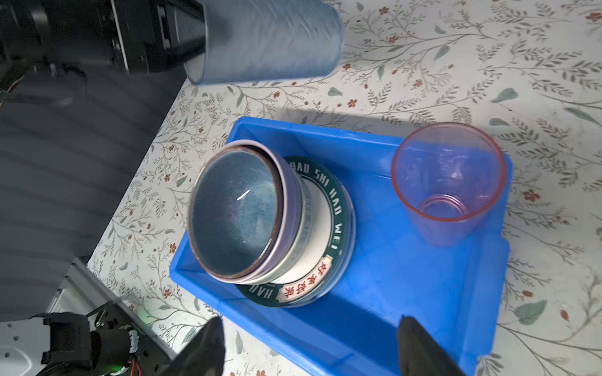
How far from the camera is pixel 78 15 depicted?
172mm

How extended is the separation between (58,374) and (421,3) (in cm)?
76.8

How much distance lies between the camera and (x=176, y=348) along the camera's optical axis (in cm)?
44.8

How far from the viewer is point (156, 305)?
49.9 centimetres

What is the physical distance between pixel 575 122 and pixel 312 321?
1.292 feet

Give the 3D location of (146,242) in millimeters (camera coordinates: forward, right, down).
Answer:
(568, -319, 105)

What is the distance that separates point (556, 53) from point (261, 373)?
0.56m

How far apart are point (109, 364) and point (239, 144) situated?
15.87 inches

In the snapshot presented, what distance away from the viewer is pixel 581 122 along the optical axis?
292 millimetres

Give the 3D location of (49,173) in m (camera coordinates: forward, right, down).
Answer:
(0.590, -0.538, -0.030)

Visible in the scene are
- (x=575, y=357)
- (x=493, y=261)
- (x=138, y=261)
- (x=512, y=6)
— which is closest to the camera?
(x=493, y=261)

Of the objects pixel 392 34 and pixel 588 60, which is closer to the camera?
pixel 588 60

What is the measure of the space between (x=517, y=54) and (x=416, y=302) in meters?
0.35

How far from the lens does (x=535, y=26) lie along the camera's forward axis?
1.149 feet

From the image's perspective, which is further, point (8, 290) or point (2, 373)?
point (8, 290)

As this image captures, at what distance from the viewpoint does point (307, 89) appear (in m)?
0.51

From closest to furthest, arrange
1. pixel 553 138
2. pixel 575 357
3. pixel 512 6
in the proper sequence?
pixel 575 357, pixel 553 138, pixel 512 6

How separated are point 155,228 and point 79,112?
303 mm

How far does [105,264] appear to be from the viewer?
1.986ft

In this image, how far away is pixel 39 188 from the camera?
0.58 metres

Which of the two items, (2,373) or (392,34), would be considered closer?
(2,373)

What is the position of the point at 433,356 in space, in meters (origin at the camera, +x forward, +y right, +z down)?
(0.072, 0.036, 0.043)

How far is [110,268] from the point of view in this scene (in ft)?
1.95
